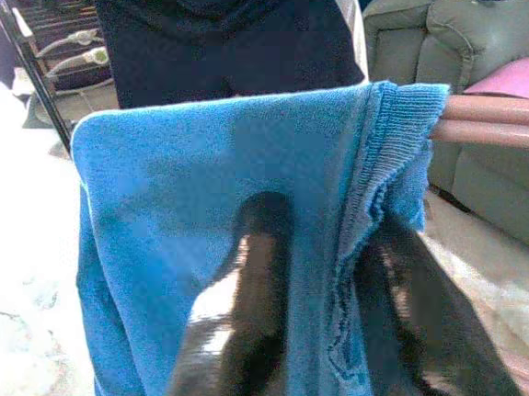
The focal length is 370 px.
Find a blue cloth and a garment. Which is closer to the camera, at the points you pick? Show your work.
Blue cloth: pixel (168, 174), depth ≈ 11.5 cm
Garment: pixel (189, 37), depth ≈ 60.7 cm
Compare the depths: 11.5 < 60.7
Closer: blue cloth
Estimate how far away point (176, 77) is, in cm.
65.8
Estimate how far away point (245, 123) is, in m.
0.100
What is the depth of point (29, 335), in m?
0.858
